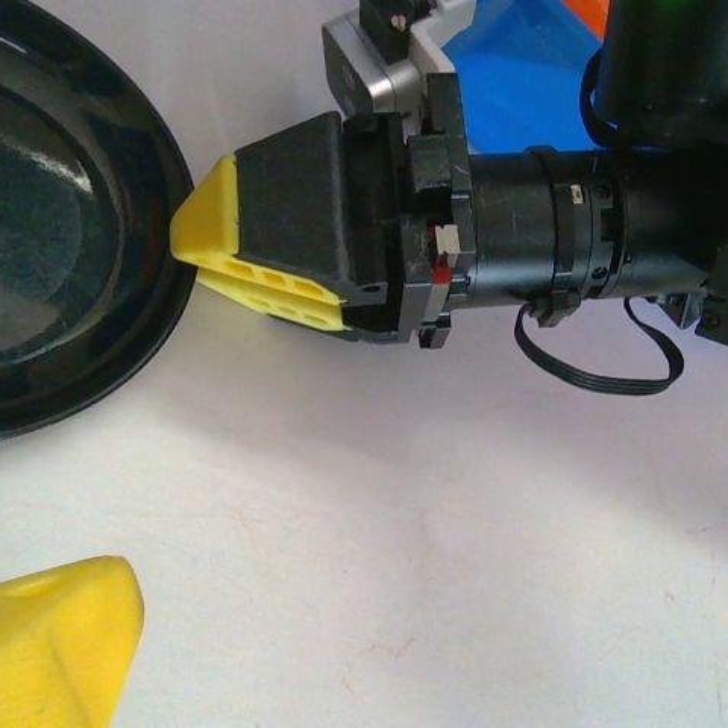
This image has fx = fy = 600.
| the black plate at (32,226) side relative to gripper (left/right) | left |
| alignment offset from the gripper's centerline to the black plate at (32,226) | 12.7 cm left and 3.0 cm up |
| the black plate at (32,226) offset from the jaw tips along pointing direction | 11.6 cm |
